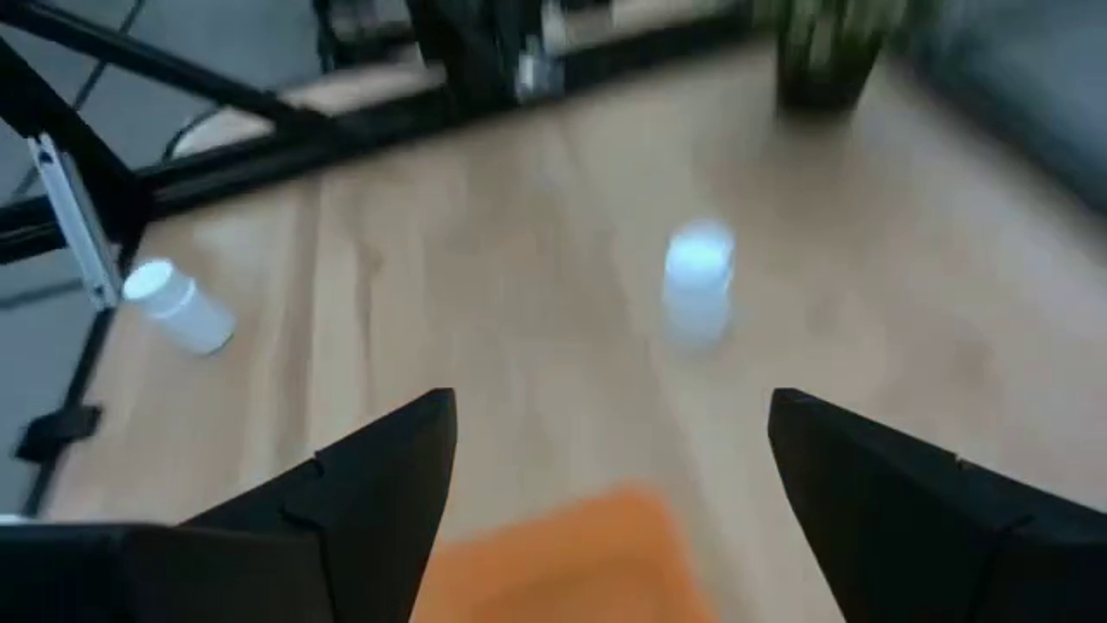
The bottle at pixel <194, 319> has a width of 4 centimetres.
